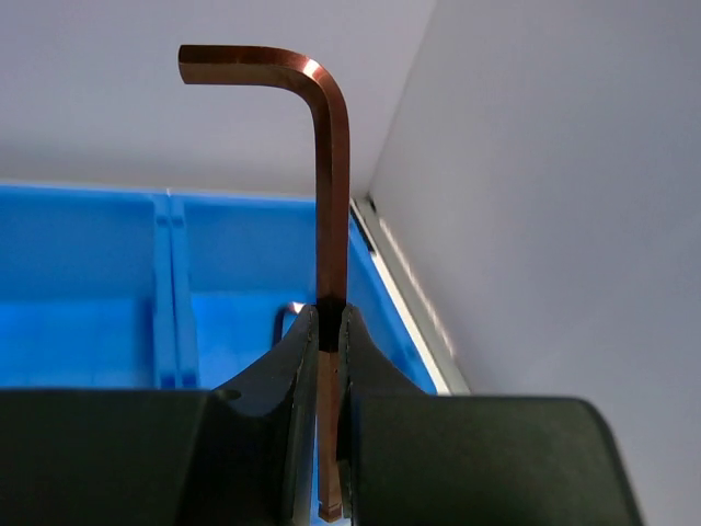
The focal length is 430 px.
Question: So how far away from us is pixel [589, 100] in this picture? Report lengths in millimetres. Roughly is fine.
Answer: 327 mm

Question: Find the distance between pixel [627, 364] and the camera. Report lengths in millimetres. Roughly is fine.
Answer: 304 mm

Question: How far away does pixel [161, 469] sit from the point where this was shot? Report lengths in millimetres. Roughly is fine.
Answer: 31 mm

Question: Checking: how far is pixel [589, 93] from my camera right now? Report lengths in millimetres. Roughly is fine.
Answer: 327 mm

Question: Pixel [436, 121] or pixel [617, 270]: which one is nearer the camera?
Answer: pixel [617, 270]

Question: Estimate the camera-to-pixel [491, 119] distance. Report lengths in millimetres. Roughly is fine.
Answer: 424 mm

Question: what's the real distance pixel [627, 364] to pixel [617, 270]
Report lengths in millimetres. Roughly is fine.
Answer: 68 mm

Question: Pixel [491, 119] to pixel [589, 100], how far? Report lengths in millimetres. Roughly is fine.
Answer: 108 mm

